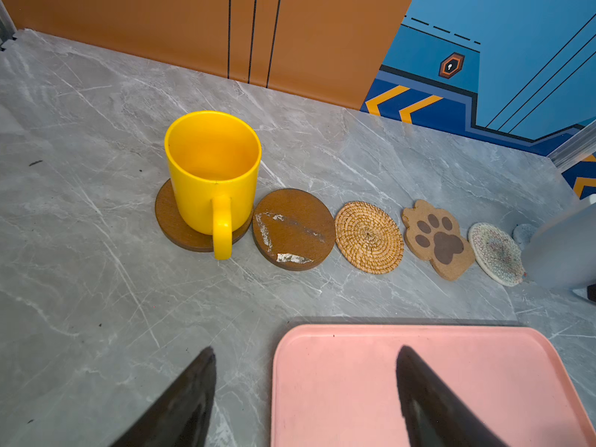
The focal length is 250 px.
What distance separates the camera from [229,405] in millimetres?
227

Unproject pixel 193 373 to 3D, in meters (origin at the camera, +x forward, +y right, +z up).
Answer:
(0.081, -0.033, -0.044)

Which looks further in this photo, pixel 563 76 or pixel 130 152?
pixel 563 76

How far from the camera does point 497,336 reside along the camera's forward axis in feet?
1.07

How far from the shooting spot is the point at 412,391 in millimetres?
81

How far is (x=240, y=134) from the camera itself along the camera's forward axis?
25.1cm

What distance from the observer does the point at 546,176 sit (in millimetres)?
578

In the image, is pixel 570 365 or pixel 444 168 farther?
pixel 444 168

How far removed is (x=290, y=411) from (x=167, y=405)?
20.2 centimetres

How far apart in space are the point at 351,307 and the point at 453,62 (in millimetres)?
477

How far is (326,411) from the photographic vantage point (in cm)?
23.9

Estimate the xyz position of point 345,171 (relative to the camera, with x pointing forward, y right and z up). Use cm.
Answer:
(41.0, 7.9, 8.0)

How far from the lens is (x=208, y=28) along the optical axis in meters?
0.41

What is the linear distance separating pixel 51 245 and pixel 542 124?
936mm

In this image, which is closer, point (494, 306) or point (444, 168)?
point (494, 306)

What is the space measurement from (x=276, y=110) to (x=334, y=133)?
0.361 ft

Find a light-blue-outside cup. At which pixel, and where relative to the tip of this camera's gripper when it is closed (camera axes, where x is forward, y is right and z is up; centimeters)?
[578, 248], offset (18.7, 32.7, 2.2)

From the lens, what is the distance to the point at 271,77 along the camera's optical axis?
479 mm
